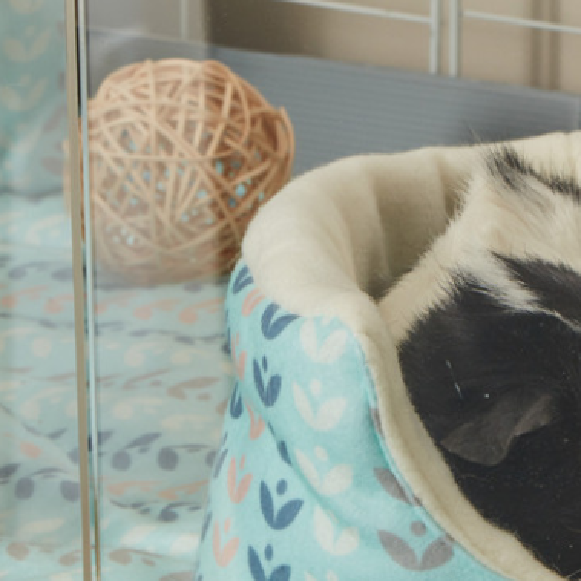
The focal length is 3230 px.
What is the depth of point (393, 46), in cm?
105.3
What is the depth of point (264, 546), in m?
1.08
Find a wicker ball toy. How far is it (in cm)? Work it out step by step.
Pixel: (180, 167)
Opposite edges: (137, 281), (218, 63)
Apparent size = √((218 - 137)² + (281 - 63)²) = 233 px
Physical size ≈ 7.4 cm
Depth = focal length × physical size / apparent size = 3230 × 7.4 / 233 = 102.6 cm
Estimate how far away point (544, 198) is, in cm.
104.1
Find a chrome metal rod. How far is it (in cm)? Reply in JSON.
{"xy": [83, 373], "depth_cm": 106.9}
